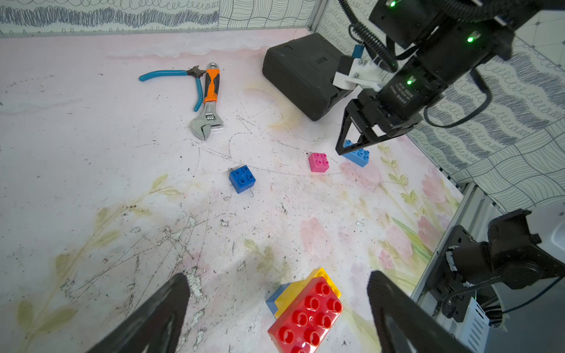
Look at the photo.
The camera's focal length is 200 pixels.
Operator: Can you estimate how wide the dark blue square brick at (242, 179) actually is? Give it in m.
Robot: roughly 0.036 m
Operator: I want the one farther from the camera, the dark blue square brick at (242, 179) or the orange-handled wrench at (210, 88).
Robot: The orange-handled wrench lies farther out.
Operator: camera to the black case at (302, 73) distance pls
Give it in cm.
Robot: Maybe 44.5 cm.
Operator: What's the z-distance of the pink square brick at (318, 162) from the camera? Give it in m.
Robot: Roughly 0.393 m.
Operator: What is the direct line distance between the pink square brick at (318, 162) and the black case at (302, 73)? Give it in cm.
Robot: Best guess: 19.8 cm.
